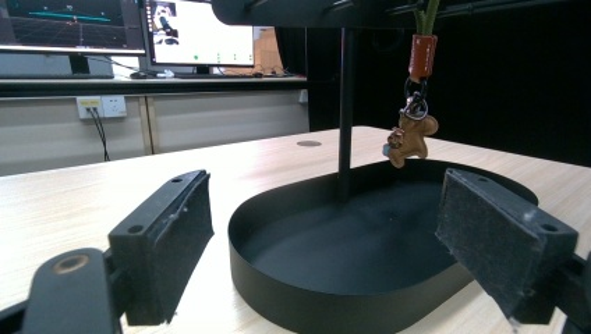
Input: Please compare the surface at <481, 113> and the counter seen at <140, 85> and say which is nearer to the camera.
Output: The surface at <481, 113>.
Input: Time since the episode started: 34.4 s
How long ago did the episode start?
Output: The episode started 34.4 seconds ago.
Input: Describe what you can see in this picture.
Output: Your two dark gripper fingers are on either side of a black stand on a light wooden table, with a brown bear-like charm hanging from it and monitors in the background.
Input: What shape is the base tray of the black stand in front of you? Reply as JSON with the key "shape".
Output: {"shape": "oval"}
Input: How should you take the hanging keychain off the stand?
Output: Grip gently and lift its strap free.
